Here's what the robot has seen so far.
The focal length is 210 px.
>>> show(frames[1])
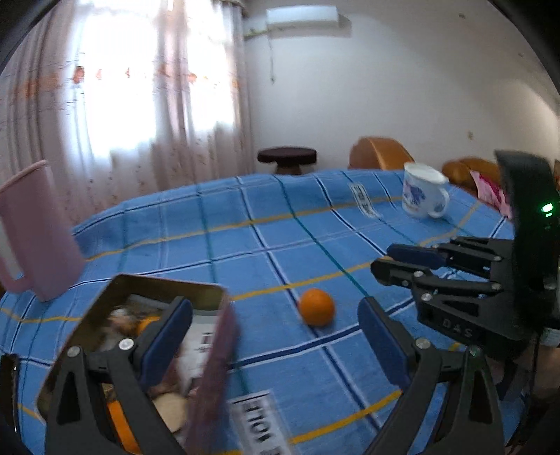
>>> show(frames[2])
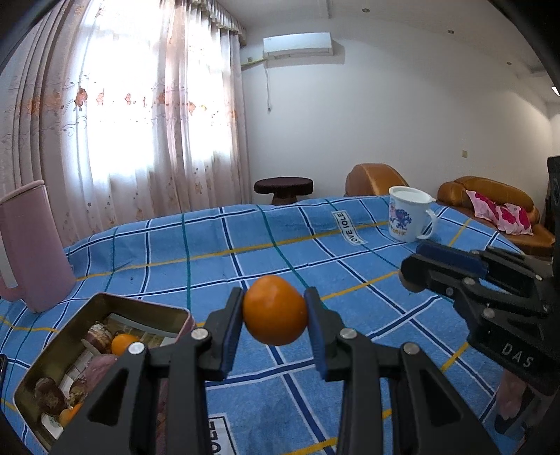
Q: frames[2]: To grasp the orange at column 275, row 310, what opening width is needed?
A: 3.5cm or so.
